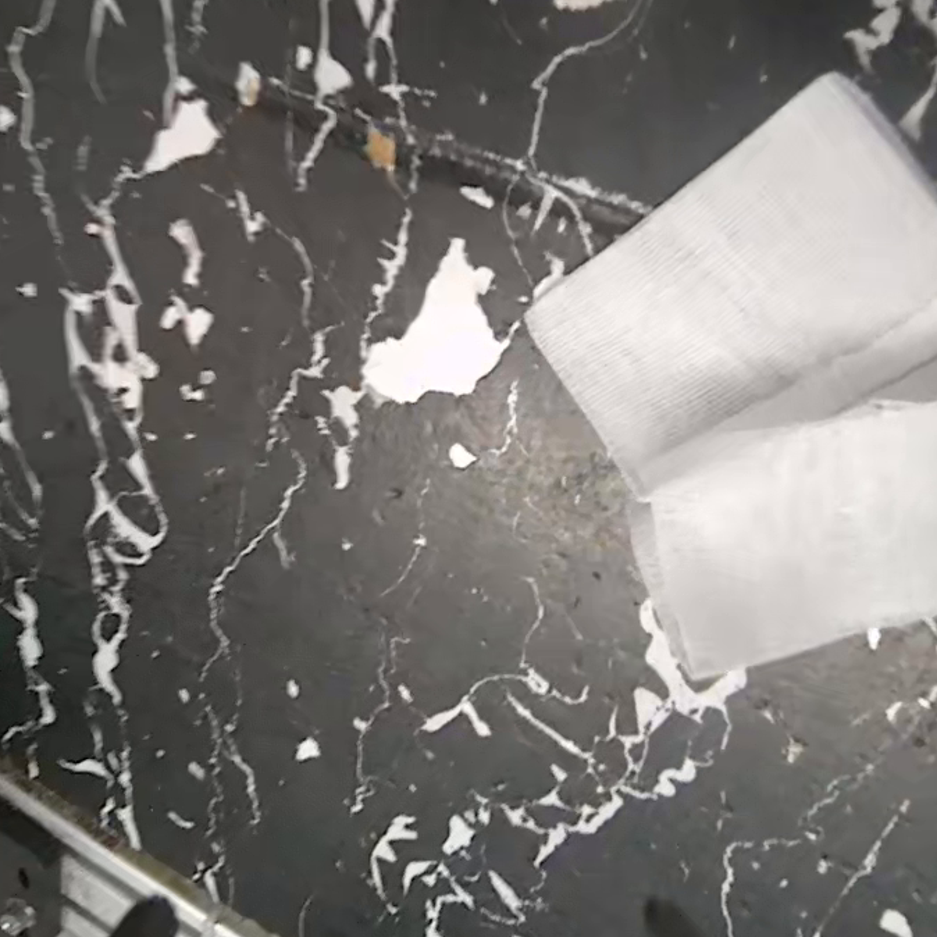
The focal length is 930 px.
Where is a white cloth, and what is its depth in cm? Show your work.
Location: (795, 355)
Edges: (716, 164), (918, 619)
Size in the image = √((918 - 716)² + (619 - 164)²) = 498 px
Real size ≈ 8.4 cm
Distance = focal length × real size / size in the image = 930 × 8.4 / 498 = 15.7 cm
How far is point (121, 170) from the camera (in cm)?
22.5
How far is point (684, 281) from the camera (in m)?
0.177
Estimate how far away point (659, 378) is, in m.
0.184
